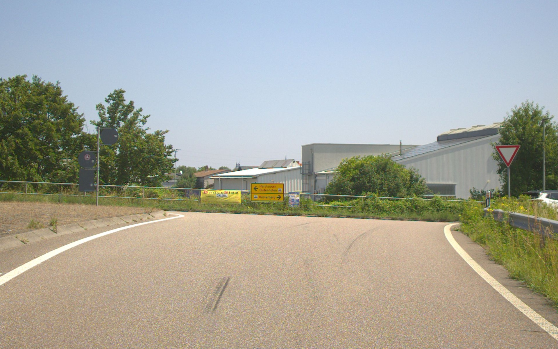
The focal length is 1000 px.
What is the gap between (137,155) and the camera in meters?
54.6

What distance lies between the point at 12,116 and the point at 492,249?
132 ft

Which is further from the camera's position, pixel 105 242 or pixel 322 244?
pixel 322 244

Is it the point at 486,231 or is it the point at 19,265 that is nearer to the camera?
the point at 19,265

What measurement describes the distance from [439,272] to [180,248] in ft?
13.8

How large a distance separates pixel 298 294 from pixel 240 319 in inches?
72.3

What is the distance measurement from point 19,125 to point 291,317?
47.5 m

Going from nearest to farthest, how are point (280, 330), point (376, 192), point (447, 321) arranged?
point (280, 330) < point (447, 321) < point (376, 192)

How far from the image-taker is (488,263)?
51.8 feet

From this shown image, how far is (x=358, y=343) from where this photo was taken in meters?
8.32

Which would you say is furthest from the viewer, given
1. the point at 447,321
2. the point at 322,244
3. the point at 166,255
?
the point at 322,244

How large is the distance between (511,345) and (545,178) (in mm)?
52084

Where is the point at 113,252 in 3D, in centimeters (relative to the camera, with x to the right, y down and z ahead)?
(-243, 120, 1480)

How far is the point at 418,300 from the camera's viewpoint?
36.3 ft

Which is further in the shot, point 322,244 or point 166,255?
point 322,244

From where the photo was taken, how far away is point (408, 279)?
13067mm

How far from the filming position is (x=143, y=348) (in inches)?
311

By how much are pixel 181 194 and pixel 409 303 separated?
43316 mm

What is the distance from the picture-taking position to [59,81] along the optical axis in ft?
183

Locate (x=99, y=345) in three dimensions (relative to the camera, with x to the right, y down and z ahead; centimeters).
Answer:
(-142, 139, 799)

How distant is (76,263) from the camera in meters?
13.1

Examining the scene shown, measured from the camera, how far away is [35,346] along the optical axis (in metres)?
7.82

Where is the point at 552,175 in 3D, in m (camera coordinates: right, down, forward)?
(16.26, 0.26, 58.87)
